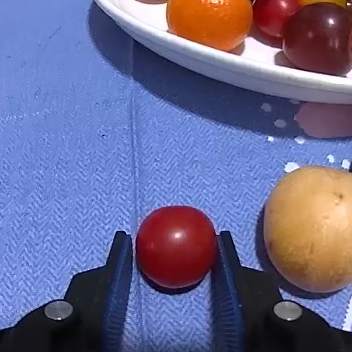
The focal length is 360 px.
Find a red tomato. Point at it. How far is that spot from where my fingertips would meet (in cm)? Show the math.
Where the fingertips would meet: pixel (171, 250), depth ≈ 13.1 cm
Red tomato: pixel (176, 247), depth ≈ 10.8 cm
Forward = object depth - fingertip depth = 10.8 - 13.1 = -2.3 cm
Right of the fingertips ≈ 0.2 cm
Down from the fingertips ≈ -0.7 cm
Straight-line distance = sqrt(forward^2 + right^2 + down^2) = sqrt((-2.3)^2 + 0.2^2 + (-0.7)^2) = 2.4 cm
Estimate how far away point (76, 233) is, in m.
0.132
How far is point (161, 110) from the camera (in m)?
0.173
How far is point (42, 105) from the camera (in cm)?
17.6
